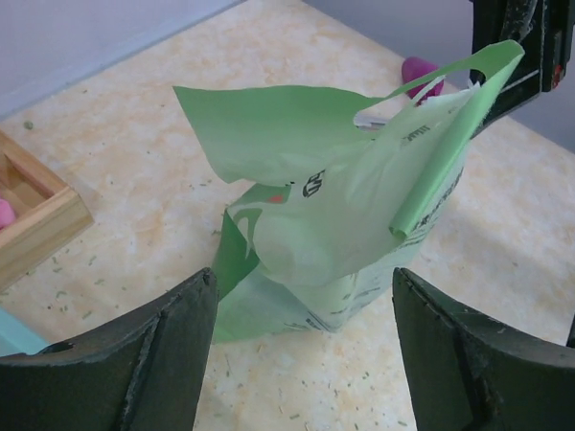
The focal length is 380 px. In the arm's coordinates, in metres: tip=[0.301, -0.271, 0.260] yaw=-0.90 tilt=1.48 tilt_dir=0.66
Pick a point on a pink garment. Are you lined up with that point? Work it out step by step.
Pink garment: pixel (3, 215)
Going straight down, the gripper lands at: (274, 397)
Offset right in the image: about -0.277 m
Offset up in the image: about 0.145 m
Image right, in the arm's axes = (cos(yaw), sin(yaw)) = (cos(-0.90), sin(-0.90)) = (0.622, -0.783)
Image up, in the arm's axes = (-sin(yaw), cos(yaw)) = (0.783, 0.622)
Move = offset right * image right + offset up * image up = -0.277 * (0.622, -0.783) + 0.145 * (0.783, 0.622) = (-0.059, 0.307) m
Target = tip + move = (0.301, -0.271) + (-0.059, 0.307) = (0.242, 0.036) m
Distance to move = sqrt((-0.059)^2 + 0.307^2) = 0.313 m
Lined up (within 0.02 m)? 0.313 >= 0.02, so no
